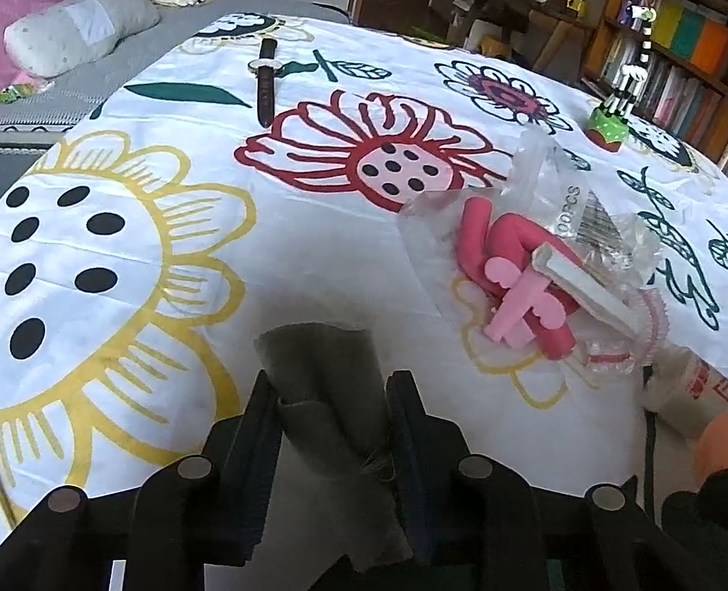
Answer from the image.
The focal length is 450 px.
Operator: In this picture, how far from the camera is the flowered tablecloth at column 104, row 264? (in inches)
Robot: Approx. 7.1 inches.
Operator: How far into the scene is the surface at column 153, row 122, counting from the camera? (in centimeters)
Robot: Approx. 26.3 centimeters.
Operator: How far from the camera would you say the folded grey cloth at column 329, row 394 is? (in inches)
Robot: Approx. 4.2 inches.
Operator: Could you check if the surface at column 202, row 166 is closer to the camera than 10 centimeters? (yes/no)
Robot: No.
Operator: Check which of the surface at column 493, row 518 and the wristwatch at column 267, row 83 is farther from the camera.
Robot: The wristwatch at column 267, row 83.
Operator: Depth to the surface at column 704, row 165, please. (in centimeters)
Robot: Approx. 50.0 centimeters.
